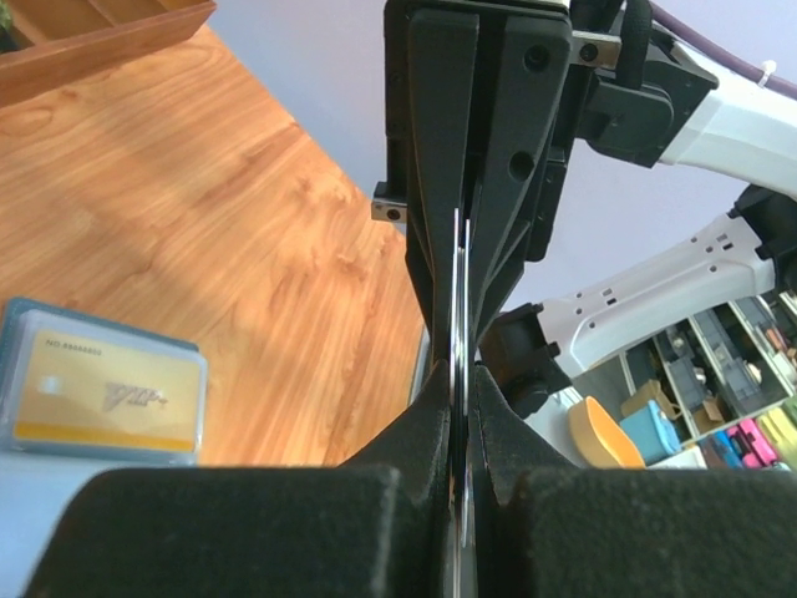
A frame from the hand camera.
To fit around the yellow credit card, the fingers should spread 5.3 centimeters.
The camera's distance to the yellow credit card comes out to 27.8 centimeters.
